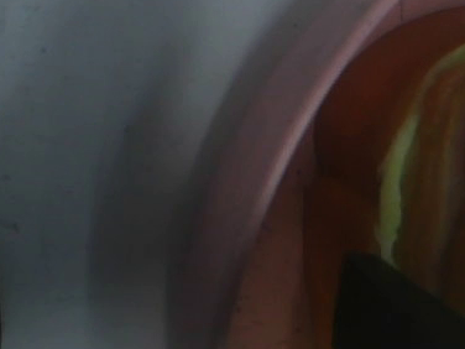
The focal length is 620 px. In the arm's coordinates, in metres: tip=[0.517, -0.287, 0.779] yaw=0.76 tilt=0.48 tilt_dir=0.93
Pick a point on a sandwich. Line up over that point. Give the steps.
Sandwich: at (460, 177)
Where the gripper would land: (120, 257)
Gap right in the picture ≈ 0.057 m
Gap up in the picture ≈ 0.023 m
Picture right, in the arm's axes = (cos(yaw), sin(yaw)) = (cos(0.76), sin(0.76)) = (0.725, 0.689)
Picture up, in the arm's axes = (-sin(yaw), cos(yaw)) = (-0.689, 0.725)
Move = gap right * picture right + gap up * picture up = 0.057 * (0.725, 0.689) + 0.023 * (-0.689, 0.725) = (0.025, 0.056) m
Target = tip + move = (0.517, -0.287) + (0.025, 0.056) = (0.542, -0.231) m
Length of the move = sqrt(0.025^2 + 0.056^2) = 0.061 m
Lined up before the move (within 0.02 m)? 0.061 >= 0.02, so no
